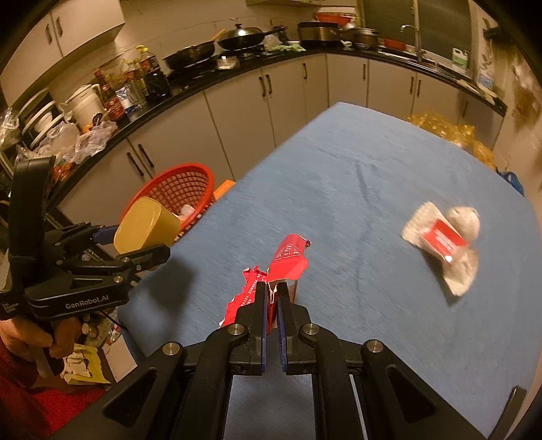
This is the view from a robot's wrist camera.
depth order the torn red wrapper @ 288,261 vs the point at 126,160 - farther: the point at 126,160
the point at 273,118 distance to camera: 116.2 cm
camera depth of the point at 230,215: 29.5 cm
greater camera distance (the point at 393,152, the point at 286,394): the point at 393,152
camera depth of the point at 338,68: 118.1 cm
